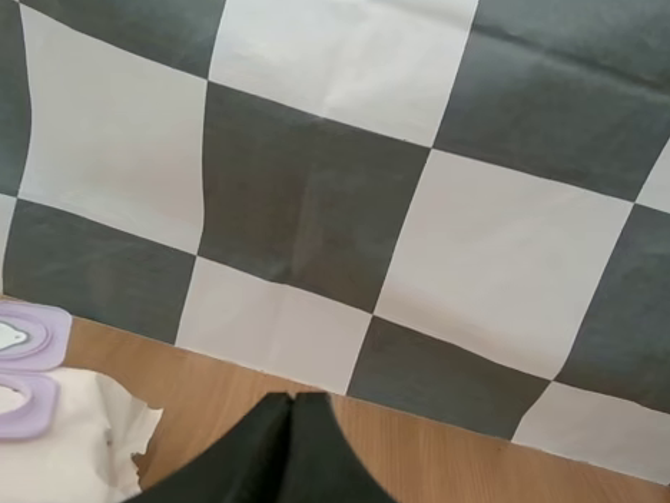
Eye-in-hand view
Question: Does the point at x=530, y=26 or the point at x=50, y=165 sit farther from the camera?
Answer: the point at x=50, y=165

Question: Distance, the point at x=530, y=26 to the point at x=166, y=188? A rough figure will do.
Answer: roughly 291 mm

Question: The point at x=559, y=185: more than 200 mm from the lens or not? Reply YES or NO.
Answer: YES

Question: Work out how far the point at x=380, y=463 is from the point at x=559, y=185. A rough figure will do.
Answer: roughly 248 mm

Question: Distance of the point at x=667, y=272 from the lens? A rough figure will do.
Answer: roughly 410 mm

